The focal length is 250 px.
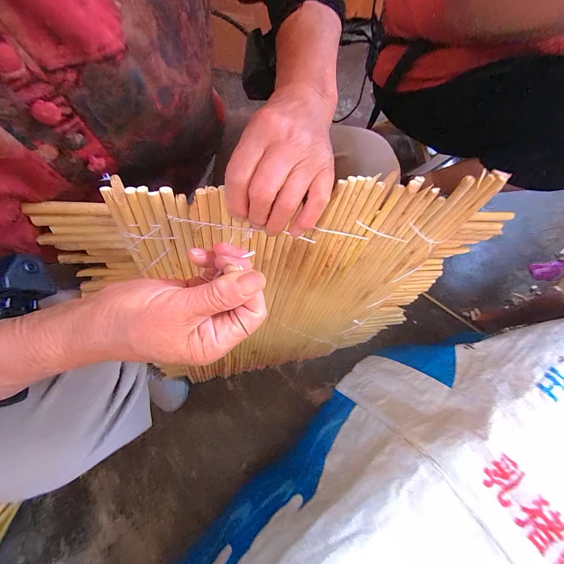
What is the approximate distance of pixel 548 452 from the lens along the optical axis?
10.73 inches

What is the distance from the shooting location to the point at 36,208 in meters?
0.185

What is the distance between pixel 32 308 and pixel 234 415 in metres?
0.459

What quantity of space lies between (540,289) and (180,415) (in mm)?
938

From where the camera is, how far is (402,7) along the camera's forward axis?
481 mm

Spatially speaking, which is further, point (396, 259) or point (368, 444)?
point (368, 444)

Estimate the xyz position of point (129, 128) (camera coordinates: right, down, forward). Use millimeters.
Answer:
(-106, -107, 174)

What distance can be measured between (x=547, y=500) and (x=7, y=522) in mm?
830

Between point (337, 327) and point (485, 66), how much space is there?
50.9 centimetres

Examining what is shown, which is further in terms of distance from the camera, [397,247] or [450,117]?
[450,117]

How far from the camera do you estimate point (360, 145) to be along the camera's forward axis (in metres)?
0.260

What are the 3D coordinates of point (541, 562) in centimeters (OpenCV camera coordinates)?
(25.4, 27.3, 24.3)

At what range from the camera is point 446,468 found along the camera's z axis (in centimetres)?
27.1

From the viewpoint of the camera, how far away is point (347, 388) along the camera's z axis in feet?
1.506

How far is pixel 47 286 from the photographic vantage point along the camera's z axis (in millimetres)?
190

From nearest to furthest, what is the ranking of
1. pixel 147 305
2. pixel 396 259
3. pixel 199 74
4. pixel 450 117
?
pixel 147 305 < pixel 199 74 < pixel 396 259 < pixel 450 117

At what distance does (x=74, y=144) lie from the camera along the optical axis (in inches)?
6.29

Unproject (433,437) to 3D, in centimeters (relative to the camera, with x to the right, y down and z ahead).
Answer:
(17.9, 18.4, 29.6)

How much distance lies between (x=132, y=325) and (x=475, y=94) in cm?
64.8

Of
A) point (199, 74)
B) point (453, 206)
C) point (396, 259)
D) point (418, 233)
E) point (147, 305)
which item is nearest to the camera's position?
point (147, 305)

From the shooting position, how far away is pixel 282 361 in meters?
0.555

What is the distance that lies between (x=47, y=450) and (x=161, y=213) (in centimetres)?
23.3

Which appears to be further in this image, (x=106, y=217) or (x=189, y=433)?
(x=189, y=433)
